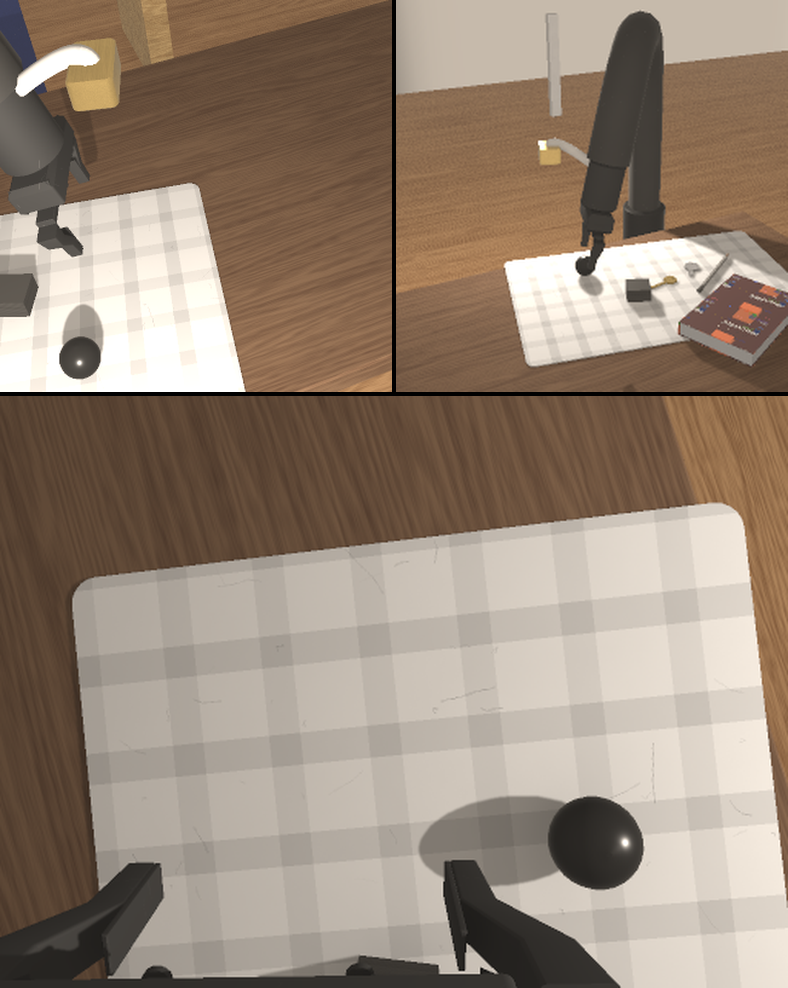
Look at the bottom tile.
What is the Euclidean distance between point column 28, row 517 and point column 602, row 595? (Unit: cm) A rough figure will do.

26 centimetres

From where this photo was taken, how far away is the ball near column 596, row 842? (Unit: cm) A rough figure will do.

20 centimetres

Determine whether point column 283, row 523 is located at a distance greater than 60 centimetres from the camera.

nope

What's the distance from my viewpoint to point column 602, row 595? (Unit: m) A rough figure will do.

0.24 metres

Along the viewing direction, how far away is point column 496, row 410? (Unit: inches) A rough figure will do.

9 inches

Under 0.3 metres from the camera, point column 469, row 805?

yep

